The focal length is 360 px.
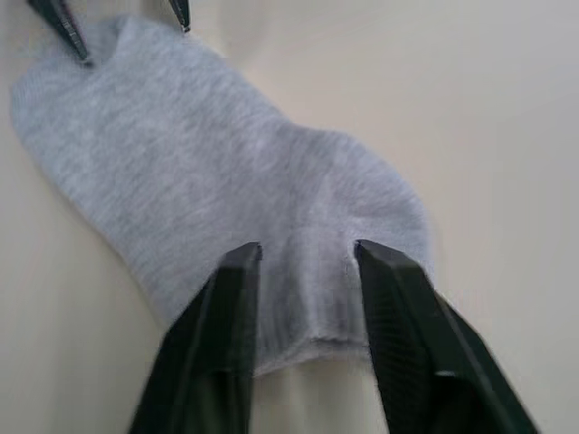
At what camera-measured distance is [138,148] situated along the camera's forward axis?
0.144 m

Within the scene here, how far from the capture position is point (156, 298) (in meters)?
0.119

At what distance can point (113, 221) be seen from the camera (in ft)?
0.438

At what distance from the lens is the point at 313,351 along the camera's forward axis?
0.302 ft

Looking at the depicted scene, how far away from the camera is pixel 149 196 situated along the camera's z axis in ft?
0.442

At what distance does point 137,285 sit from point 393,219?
9.1cm

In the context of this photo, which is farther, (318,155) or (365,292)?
(318,155)

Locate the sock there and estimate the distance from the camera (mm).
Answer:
(225, 189), 129 mm

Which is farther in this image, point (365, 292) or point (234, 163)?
point (234, 163)

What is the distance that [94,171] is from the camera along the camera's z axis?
144 millimetres

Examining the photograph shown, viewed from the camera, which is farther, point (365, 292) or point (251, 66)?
point (251, 66)

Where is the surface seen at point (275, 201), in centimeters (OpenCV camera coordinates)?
(-0.5, -0.4, 12.0)

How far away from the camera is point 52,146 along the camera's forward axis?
0.151 m

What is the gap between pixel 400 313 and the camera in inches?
2.59

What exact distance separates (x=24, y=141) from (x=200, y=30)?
0.323ft

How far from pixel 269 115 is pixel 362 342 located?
92mm

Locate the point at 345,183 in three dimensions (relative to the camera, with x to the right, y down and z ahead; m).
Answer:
(0.018, -0.010, 0.116)
